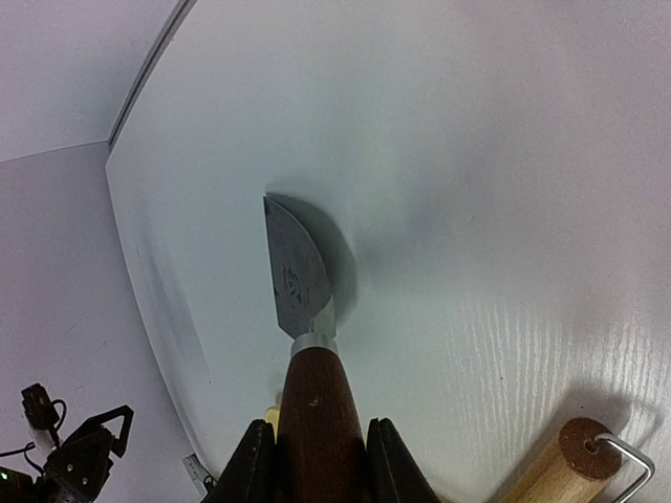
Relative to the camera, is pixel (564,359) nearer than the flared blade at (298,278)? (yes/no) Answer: Yes
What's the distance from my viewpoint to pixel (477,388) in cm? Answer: About 14.3 centimetres
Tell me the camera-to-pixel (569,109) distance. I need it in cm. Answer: About 9.1 centimetres
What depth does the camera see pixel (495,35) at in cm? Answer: About 10.0 centimetres
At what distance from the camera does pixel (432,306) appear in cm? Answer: About 15.2 centimetres
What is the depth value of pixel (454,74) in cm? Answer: About 11.7 centimetres
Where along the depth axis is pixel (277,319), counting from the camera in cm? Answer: About 25.0 centimetres
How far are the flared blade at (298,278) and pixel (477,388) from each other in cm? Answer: About 11.6 centimetres
